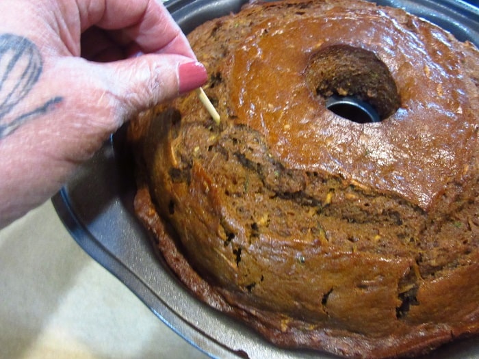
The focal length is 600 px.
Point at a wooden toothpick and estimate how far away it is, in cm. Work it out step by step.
Position in the image: (208, 104)
Opposite edges: (198, 87), (219, 124)
Size in pixels = sqrt((219 - 198)^2 + (124 - 87)^2) = 43 px
Actual size ≈ 1.7 cm
Depth = focal length * actual size / size in pixels = 600 * 1.7 / 43 = 23.7 cm
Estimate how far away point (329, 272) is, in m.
0.230
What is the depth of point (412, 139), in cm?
23.7
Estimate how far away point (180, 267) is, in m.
0.259
